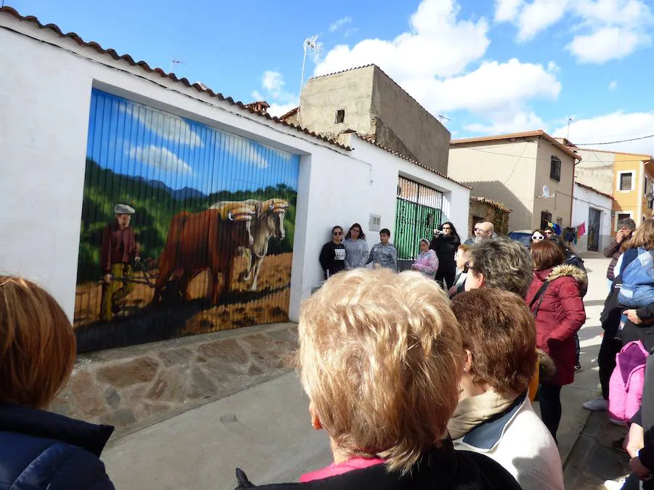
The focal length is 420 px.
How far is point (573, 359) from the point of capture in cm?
283

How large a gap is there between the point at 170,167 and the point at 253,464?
3.44 metres

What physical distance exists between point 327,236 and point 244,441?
13.5 ft

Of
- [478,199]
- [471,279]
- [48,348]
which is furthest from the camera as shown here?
[478,199]

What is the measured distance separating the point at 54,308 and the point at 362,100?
12.0 metres

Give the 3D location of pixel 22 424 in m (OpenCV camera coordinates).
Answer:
(-0.73, 0.43, 1.00)

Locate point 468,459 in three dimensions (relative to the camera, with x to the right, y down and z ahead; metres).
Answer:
(0.32, 0.48, 0.93)

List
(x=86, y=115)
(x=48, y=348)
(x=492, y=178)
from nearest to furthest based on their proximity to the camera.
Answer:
1. (x=48, y=348)
2. (x=86, y=115)
3. (x=492, y=178)

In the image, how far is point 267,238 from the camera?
6242 mm

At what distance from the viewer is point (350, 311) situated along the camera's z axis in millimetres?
896

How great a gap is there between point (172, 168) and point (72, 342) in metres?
4.13

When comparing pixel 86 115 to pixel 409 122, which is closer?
pixel 86 115

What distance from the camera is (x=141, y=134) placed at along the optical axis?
184 inches

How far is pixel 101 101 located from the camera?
4.33 meters

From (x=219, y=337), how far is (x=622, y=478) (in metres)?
4.33

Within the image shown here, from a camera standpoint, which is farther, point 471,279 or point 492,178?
point 492,178

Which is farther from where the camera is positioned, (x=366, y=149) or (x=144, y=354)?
(x=366, y=149)

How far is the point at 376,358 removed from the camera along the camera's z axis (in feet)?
2.76

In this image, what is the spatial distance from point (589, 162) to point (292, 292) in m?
28.9

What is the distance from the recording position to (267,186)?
20.5 feet

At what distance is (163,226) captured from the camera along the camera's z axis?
4.94m

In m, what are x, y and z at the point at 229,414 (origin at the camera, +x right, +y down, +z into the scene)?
(-0.88, 1.54, 3.78)

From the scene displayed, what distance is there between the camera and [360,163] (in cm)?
764
